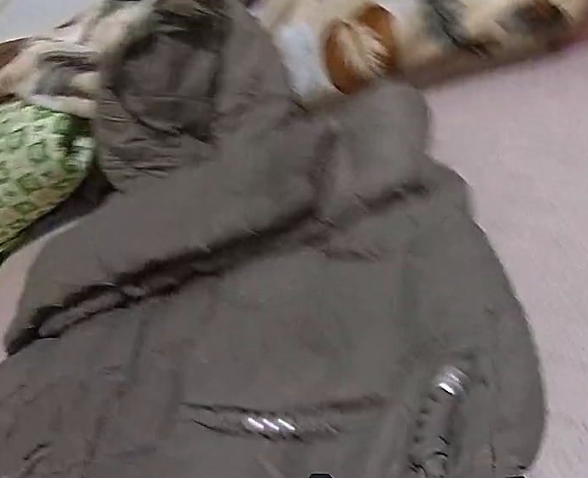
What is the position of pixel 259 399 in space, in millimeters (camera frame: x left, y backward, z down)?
(21, -281, 88)

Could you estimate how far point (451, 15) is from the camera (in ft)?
2.013

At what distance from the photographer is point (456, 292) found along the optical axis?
27.5cm

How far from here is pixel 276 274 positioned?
0.387m

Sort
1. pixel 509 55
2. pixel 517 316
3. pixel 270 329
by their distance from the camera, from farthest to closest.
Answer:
pixel 509 55, pixel 270 329, pixel 517 316

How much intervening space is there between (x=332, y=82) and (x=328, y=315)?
0.462 meters

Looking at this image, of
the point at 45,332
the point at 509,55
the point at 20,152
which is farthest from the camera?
the point at 20,152

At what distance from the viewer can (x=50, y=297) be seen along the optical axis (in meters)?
0.482

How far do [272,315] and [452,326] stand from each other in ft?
0.425

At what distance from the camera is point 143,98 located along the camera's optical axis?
0.653 m

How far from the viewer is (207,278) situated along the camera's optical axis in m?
0.435

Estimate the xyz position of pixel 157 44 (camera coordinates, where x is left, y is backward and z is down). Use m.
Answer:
(0.184, -0.635, -0.255)

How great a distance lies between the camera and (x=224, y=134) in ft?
2.181

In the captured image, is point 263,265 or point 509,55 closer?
point 263,265

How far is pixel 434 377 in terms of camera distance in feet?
0.772

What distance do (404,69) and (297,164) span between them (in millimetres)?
321

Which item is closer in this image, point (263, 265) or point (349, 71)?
point (263, 265)

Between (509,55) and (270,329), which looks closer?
(270,329)

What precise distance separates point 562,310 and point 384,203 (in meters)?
0.159

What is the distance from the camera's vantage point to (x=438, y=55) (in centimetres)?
64.1

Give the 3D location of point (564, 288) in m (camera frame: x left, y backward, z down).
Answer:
(-0.164, -0.289, 0.026)

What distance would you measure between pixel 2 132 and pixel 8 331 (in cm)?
40.9

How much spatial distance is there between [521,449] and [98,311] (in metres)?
0.399
